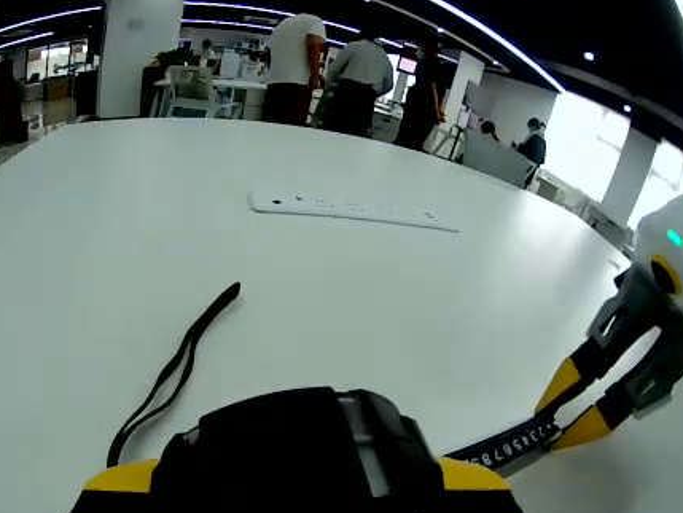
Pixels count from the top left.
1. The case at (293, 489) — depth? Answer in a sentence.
The camera sees the case at (293, 489) at a depth of 5.8 centimetres.
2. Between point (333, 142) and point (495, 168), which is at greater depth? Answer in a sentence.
Between point (333, 142) and point (495, 168), the more distant from the lens is point (495, 168).
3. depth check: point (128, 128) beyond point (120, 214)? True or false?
True.
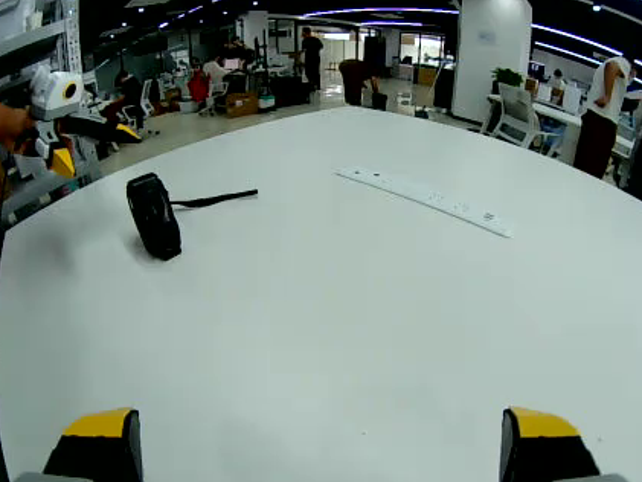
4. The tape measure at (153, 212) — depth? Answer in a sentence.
The camera sees the tape measure at (153, 212) at a depth of 32.8 centimetres.
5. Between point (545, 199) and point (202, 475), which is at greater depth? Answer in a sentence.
Between point (545, 199) and point (202, 475), the more distant from the lens is point (545, 199).
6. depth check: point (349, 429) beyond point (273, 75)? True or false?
False.
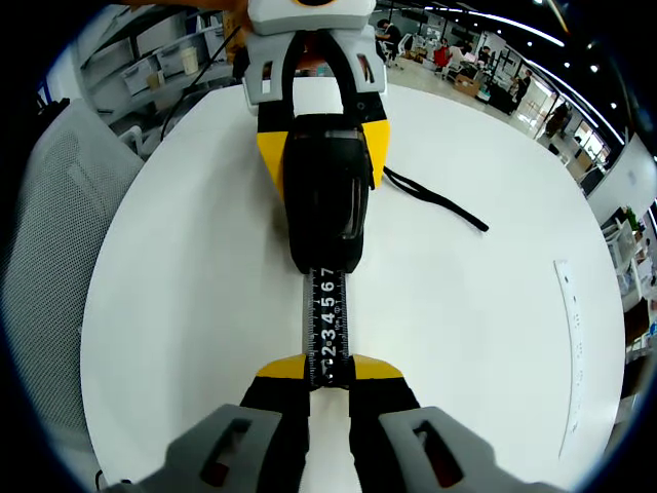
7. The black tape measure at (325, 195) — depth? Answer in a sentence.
The camera sees the black tape measure at (325, 195) at a depth of 10.0 centimetres.
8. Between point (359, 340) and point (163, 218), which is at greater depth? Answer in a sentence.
Between point (359, 340) and point (163, 218), the more distant from the lens is point (163, 218).
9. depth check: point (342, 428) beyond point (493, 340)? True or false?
False.
